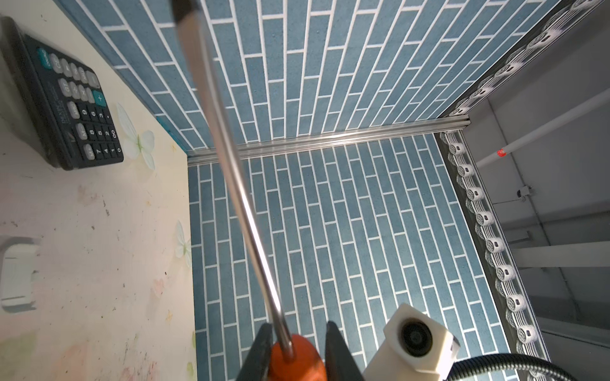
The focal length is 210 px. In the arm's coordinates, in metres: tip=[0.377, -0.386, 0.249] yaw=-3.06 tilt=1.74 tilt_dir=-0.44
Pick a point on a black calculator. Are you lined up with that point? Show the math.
Black calculator: at (58, 83)
Going straight down, the gripper lands: left of the image
Error right in the image ≈ -0.270 m (as if seen from straight overhead; perspective puts the point's pixel right of the landing spot)
Error up in the image ≈ 0.015 m
Image right, in the arm's axes = (cos(yaw), sin(yaw)) = (cos(-3.06), sin(-3.06)) = (-0.997, -0.082)
Image up, in the arm's axes = (-sin(yaw), cos(yaw)) = (0.082, -0.997)
Move = error right × image right + error up × image up = -0.270 × (-0.997, -0.082) + 0.015 × (0.082, -0.997) = (0.270, 0.007) m
Target = tip + move = (0.377, -0.386) + (0.270, 0.007) = (0.647, -0.379) m
Distance to move = √(0.270² + 0.007²) = 0.270 m
Lined up (within 0.02 m)? 0.270 ≥ 0.02, so no
